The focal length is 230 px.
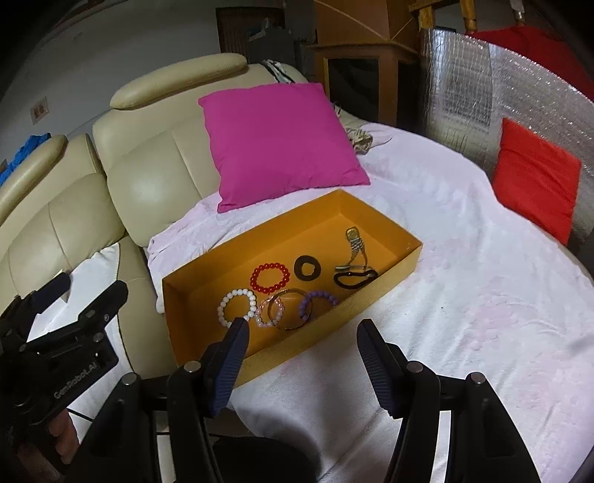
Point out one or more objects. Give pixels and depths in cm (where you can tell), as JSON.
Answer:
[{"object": "orange box", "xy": [296, 345], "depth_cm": 25.7}, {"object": "magenta cushion", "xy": [278, 140], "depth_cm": 48.8}, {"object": "white blanket", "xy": [482, 297], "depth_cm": 28.4}, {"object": "red cushion", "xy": [534, 181]}]

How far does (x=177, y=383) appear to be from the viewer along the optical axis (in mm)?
63

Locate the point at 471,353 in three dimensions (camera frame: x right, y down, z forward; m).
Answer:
(0.236, 0.126, 0.232)

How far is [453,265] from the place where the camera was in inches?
13.29

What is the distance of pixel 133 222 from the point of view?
0.50 m

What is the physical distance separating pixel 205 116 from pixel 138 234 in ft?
1.23

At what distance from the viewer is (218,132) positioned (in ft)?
1.56

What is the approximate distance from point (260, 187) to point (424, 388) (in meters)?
0.51

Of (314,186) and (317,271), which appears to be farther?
(314,186)

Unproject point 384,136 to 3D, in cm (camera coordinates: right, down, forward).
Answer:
(26.5, -39.6, 61.2)

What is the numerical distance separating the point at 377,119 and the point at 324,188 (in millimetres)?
571

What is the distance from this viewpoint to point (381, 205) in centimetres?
47.2

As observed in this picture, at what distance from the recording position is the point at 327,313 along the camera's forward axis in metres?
0.25

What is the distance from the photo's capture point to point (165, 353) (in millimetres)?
331

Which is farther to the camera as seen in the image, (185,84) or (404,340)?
(185,84)

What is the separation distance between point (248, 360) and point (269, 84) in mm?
665

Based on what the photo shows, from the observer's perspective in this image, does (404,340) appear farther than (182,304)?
No

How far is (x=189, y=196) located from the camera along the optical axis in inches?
20.94
